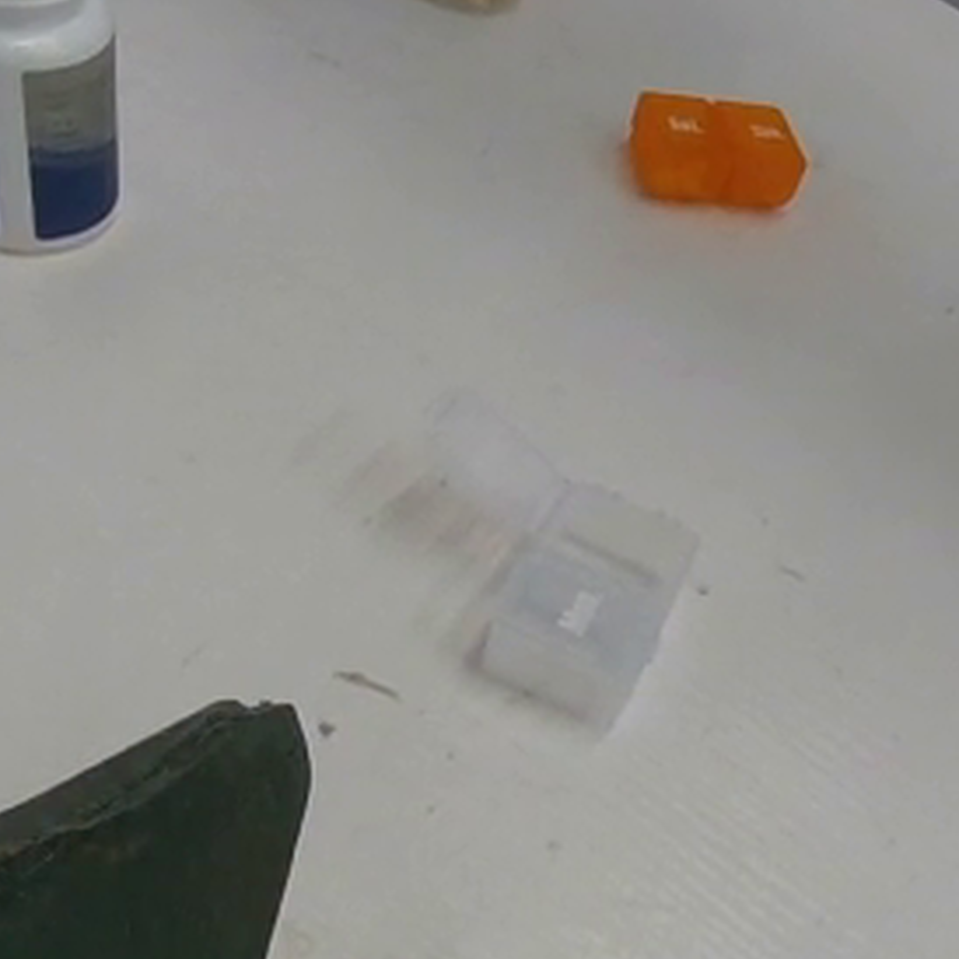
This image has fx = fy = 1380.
Judging by the image, how wide do you think the orange two-cell box at (698, 152) is in meters?
0.037 m

Give me the direct distance from the orange two-cell box at (698, 152) to the bottle at (12, 47). (in meters)
0.224 m

Work out how long the orange two-cell box at (698, 152) is. (in meters)
0.064 m

If I'm looking through this camera, how far away is the orange two-cell box at (698, 152) in meters?
0.482 m

